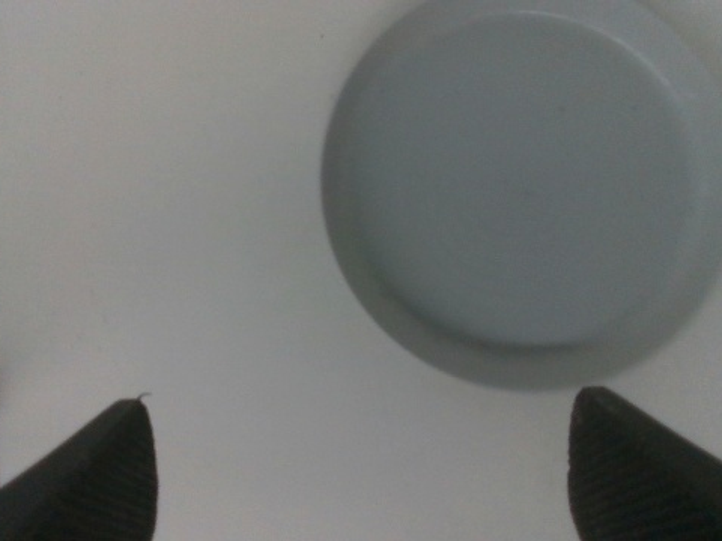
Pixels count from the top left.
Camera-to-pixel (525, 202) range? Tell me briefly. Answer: 317 mm, roughly.
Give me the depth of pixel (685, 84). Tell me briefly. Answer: Close to 318 mm.
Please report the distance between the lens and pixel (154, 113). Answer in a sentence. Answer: It's roughly 320 mm from the lens.
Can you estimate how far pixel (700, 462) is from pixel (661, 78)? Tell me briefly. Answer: About 271 mm.
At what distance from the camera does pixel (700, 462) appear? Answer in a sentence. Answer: Pixel (700, 462) sits about 90 mm away.
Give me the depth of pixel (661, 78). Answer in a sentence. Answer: Its depth is about 318 mm.
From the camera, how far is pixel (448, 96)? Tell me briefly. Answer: Approximately 319 mm.
